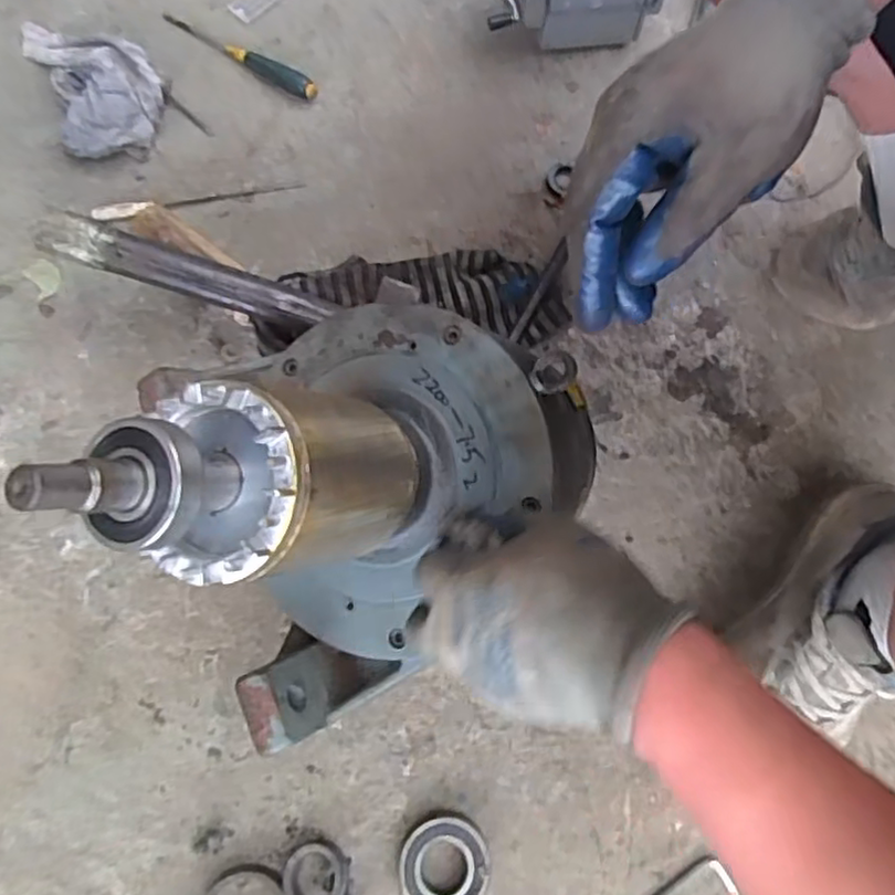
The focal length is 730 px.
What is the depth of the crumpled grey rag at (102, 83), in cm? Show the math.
Edges: (22, 55), (147, 56)
Physical size ≈ 12.3 cm
Size in pixels = √((147 - 22)² + (56 - 55)²) = 125 px
Depth = focal length · physical size / size in pixels = 730 · 12.3 / 125 = 71.8 cm
